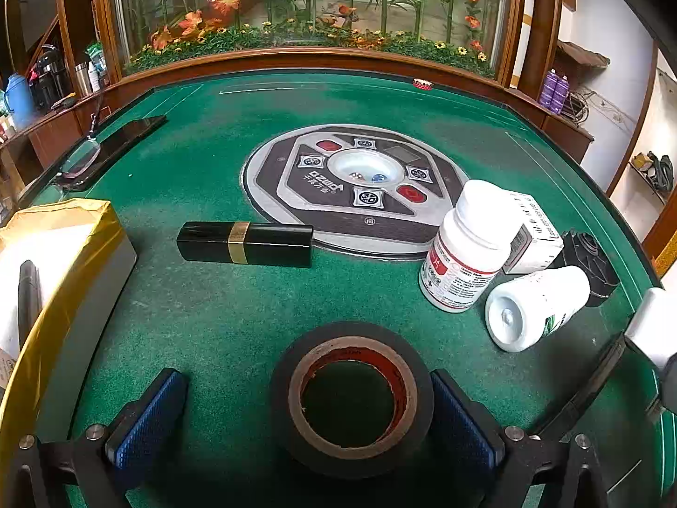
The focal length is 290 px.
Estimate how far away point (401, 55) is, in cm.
83.9
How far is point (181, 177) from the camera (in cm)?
20.8
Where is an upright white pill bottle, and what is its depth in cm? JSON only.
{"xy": [467, 246], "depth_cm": 10.1}
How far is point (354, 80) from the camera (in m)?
0.409
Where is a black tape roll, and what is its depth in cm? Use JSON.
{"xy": [351, 400], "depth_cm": 10.8}
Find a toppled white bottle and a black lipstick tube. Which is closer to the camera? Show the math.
Toppled white bottle: at (537, 307), depth ~ 9.8 cm
Black lipstick tube: at (245, 244), depth ~ 13.8 cm
Compare the depths: 9.8 < 13.8
Answer: toppled white bottle
